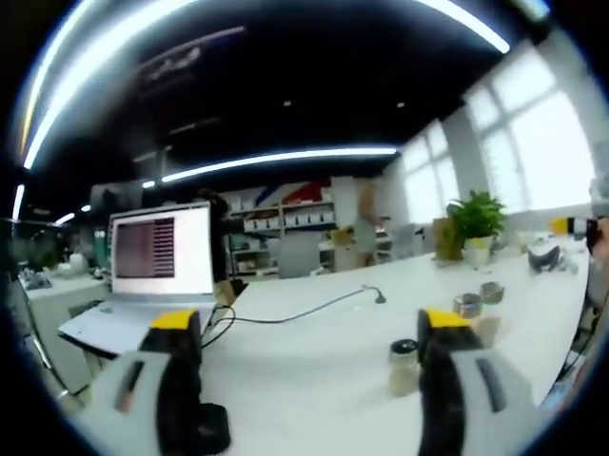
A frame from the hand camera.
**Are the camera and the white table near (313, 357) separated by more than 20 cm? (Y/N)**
Y

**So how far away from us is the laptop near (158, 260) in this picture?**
roughly 38.4 cm

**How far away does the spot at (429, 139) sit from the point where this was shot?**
roughly 292.6 cm

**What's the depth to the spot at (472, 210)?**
roughly 75.2 cm

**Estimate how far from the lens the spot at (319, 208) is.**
roughly 536.0 cm

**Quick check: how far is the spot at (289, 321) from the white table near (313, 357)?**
roughly 21.5 cm

